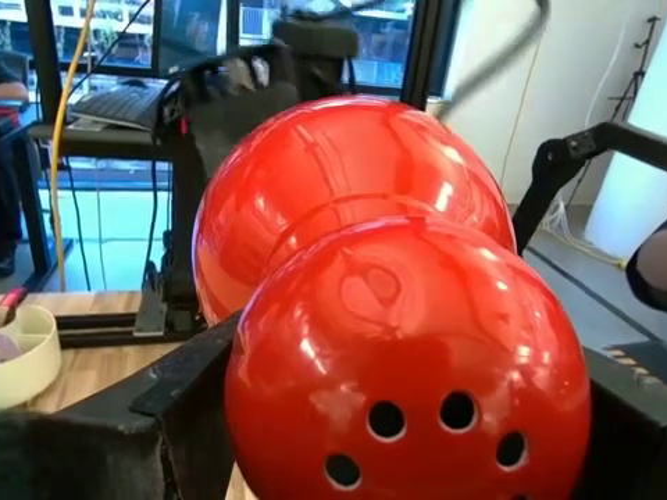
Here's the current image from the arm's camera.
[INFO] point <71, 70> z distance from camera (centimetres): 92
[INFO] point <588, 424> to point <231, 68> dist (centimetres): 23
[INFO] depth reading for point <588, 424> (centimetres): 7
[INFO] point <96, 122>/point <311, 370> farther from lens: point <96, 122>
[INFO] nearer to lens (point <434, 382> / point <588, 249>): point <434, 382>
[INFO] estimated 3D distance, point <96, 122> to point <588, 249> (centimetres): 328
